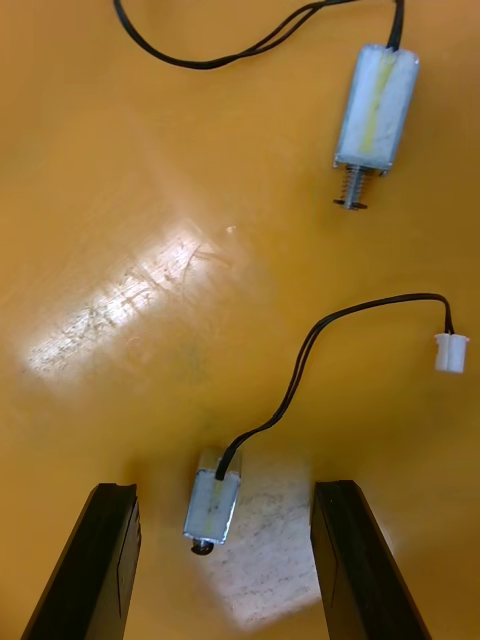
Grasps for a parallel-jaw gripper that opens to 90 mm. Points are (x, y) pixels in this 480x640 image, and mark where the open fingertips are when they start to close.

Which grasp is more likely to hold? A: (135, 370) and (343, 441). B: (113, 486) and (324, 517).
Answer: B

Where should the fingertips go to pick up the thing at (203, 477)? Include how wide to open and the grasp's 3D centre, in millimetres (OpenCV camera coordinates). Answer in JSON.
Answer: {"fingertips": [[155, 468], [280, 503]], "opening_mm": 34, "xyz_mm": [-4, 46, 103]}

